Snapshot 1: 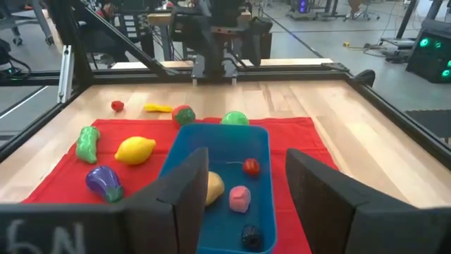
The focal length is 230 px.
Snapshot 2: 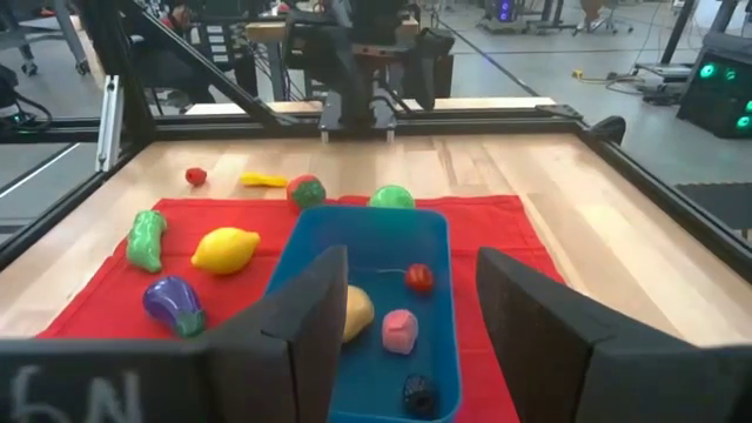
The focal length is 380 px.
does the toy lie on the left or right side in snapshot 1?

left

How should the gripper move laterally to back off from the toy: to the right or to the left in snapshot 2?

right

